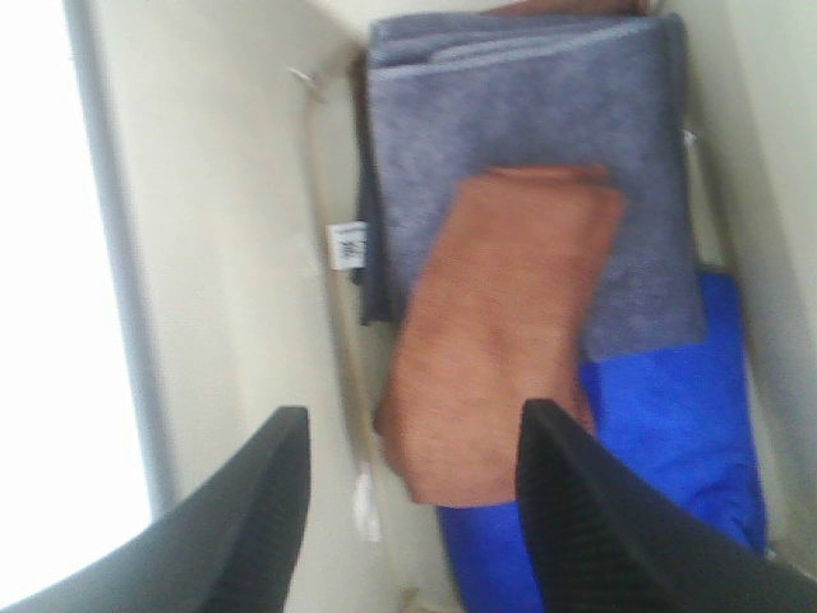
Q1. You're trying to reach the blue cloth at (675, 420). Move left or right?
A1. Right

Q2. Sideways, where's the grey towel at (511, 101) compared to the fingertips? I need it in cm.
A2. Right 6.2 centimetres

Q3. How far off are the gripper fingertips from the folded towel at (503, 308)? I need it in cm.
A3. 20.3 centimetres

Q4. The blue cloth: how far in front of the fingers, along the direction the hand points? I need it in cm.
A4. 19.2 centimetres

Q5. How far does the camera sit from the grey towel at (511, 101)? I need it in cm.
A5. 35.5 centimetres

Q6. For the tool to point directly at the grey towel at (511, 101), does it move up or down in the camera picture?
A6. Up

